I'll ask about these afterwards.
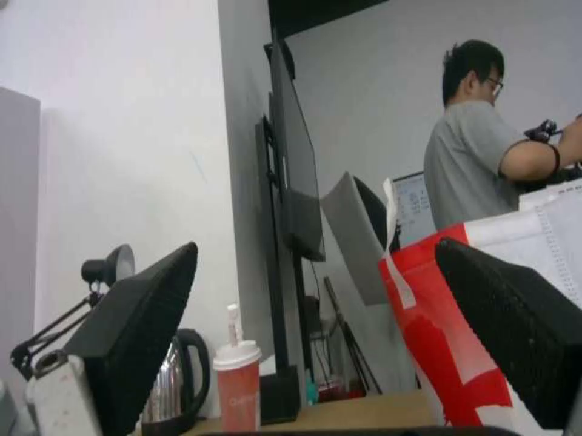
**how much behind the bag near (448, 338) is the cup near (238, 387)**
~0.14 m

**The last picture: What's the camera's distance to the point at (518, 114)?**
~3.02 m

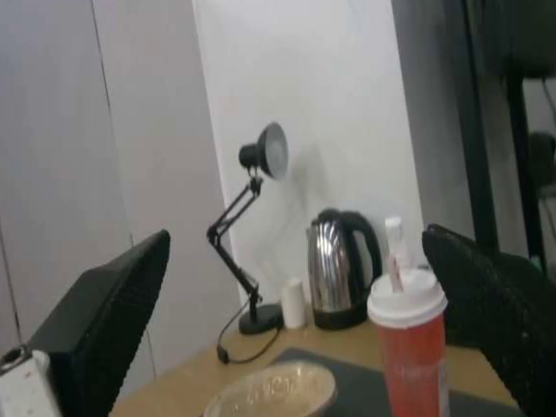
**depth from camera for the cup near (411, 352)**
~0.34 m

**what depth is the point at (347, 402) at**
~0.57 m

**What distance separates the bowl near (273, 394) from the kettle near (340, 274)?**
~0.35 m

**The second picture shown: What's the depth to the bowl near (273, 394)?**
~0.55 m

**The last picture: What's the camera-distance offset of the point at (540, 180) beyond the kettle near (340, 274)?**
~0.59 m

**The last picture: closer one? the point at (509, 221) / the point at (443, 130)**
the point at (443, 130)

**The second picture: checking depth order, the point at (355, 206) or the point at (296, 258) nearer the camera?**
the point at (355, 206)

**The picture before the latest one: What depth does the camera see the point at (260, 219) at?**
~1.28 m

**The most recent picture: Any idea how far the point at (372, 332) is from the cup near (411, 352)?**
~0.46 m

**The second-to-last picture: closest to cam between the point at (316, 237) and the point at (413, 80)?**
the point at (316, 237)

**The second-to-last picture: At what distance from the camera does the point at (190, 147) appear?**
~1.11 m

